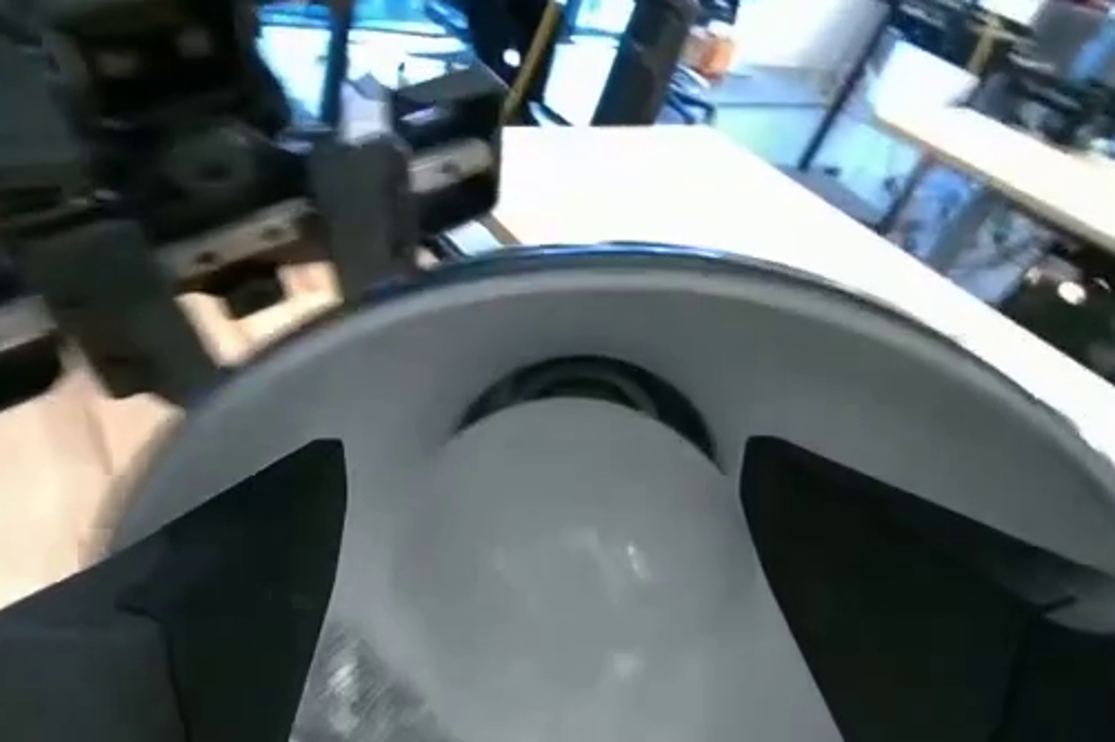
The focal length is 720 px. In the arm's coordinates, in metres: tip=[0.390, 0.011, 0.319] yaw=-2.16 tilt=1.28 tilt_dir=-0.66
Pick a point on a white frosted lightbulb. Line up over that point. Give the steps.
White frosted lightbulb: at (569, 496)
Spot straight below the gripper: (479, 628)
Offset right in the picture ≈ 0.012 m
Offset up in the picture ≈ 0.015 m
Picture right, in the arm's axes = (cos(yaw), sin(yaw)) = (cos(-2.16), sin(-2.16)) = (-0.556, -0.831)
Picture up, in the arm's axes = (-sin(yaw), cos(yaw)) = (0.831, -0.556)
Move = offset right × picture right + offset up × picture up = 0.012 × (-0.556, -0.831) + 0.015 × (0.831, -0.556) = (0.006, -0.018) m
Target = tip + move = (0.390, 0.011) + (0.006, -0.018) = (0.396, -0.007) m
Distance to move = √(0.006² + (-0.018)²) = 0.019 m
Lined up to begin with (within 0.02 m)? 0.019 < 0.02, so yes
